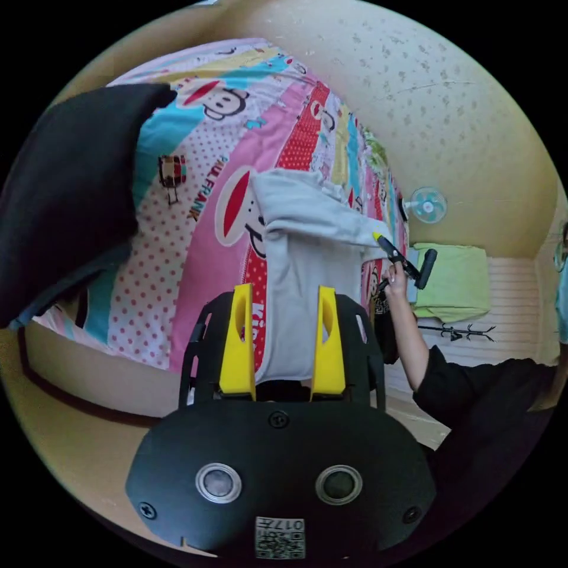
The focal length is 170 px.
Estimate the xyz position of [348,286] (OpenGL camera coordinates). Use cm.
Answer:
(22.8, 1.8, -59.5)

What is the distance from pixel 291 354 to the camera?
0.430 metres

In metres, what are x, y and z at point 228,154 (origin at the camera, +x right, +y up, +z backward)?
(-0.140, 0.325, -0.305)

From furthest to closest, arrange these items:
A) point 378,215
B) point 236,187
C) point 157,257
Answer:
point 378,215
point 236,187
point 157,257

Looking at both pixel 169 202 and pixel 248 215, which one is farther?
pixel 248 215

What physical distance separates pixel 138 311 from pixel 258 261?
26.6 cm

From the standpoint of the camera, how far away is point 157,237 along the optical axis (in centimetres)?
23.4

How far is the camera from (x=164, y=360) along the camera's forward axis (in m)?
0.247

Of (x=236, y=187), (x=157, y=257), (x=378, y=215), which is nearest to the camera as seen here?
(x=157, y=257)

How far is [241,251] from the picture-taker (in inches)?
13.56

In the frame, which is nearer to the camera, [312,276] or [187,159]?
[187,159]

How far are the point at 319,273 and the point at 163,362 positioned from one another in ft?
1.487

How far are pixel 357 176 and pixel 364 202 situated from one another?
0.514 ft

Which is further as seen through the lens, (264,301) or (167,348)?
(264,301)

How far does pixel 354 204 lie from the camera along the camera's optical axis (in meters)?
0.681

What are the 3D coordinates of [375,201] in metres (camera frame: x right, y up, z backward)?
(0.560, 0.564, -0.878)

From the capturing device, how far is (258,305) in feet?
1.223

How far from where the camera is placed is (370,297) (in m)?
0.757

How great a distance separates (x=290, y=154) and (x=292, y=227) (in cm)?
28.5

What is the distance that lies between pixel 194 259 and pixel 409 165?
190.2cm

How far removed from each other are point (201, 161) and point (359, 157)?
995 millimetres

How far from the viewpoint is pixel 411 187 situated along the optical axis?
4.104 ft

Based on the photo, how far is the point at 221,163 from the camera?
0.298 metres
